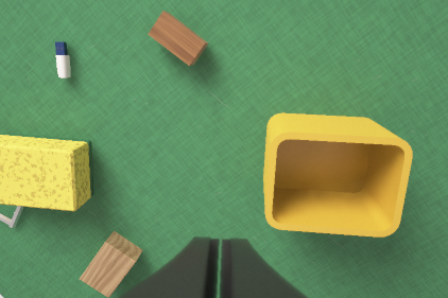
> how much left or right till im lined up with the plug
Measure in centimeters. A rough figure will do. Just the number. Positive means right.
-15
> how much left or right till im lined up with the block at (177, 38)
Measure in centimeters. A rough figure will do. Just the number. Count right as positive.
-4
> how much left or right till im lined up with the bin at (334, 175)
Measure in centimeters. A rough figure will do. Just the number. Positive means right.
10
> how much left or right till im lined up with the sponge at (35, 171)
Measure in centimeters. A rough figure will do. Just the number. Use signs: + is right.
-17
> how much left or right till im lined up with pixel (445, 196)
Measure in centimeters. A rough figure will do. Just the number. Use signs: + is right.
21
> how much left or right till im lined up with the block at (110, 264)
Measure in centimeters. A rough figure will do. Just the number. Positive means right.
-12
